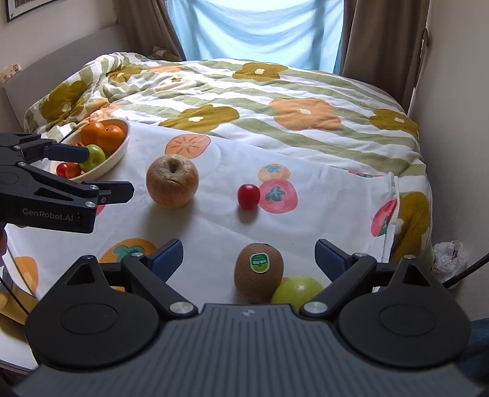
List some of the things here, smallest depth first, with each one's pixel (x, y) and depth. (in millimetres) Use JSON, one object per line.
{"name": "green fruit", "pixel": [296, 290], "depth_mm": 185}
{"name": "brown kiwi", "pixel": [259, 269], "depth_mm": 207}
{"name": "orange fruit", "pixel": [115, 253], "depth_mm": 253}
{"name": "apple", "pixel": [172, 180], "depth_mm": 265}
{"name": "red cherry tomato", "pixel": [248, 195], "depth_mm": 293}
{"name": "red cherry tomato", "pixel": [61, 169], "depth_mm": 318}
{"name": "red cherry tomato", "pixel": [73, 170], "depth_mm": 319}
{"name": "apple", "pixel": [97, 156], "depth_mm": 329}
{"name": "orange fruit", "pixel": [272, 171], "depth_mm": 349}
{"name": "orange fruit", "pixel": [110, 139], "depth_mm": 365}
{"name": "orange fruit", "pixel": [89, 134], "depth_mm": 377}
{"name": "orange fruit", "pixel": [190, 146], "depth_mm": 398}
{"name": "floral blanket", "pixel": [354, 126], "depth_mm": 766}
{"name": "brown curtain", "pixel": [381, 41], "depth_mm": 931}
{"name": "brown curtain", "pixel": [147, 24], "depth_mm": 1358}

